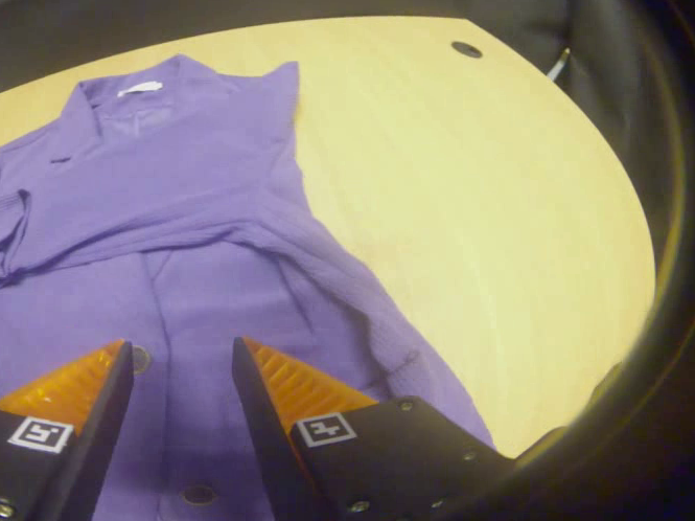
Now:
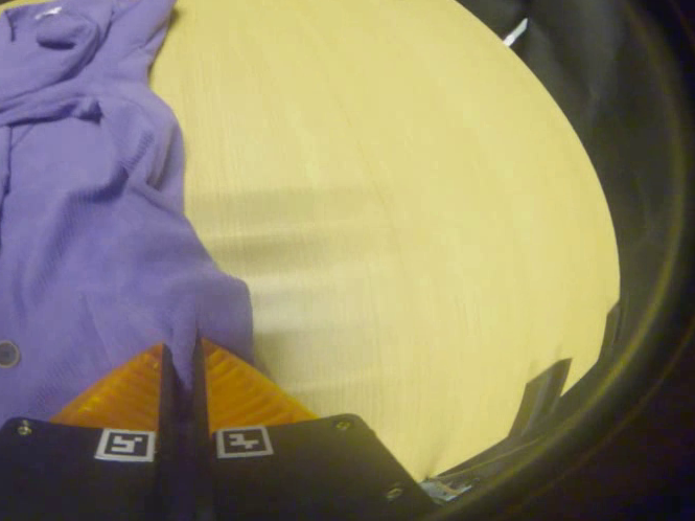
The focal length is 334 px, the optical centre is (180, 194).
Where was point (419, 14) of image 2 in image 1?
[498, 76]
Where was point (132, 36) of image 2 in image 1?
[269, 134]
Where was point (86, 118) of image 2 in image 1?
[246, 246]
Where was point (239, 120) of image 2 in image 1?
[412, 240]
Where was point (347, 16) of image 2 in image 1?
[453, 94]
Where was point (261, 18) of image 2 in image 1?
[383, 103]
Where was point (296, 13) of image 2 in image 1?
[410, 95]
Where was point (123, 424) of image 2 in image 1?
on the gripper
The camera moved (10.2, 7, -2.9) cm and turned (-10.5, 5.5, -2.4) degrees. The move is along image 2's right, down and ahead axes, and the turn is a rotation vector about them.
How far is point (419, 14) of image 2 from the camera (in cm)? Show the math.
Match in image 1: (498, 76)
Lens distortion: too large to triangulate
Estimated depth ≈ 31.2 cm
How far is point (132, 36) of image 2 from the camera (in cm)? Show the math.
Match in image 1: (269, 134)
Lens distortion: too large to triangulate
Estimated depth ≈ 28.9 cm
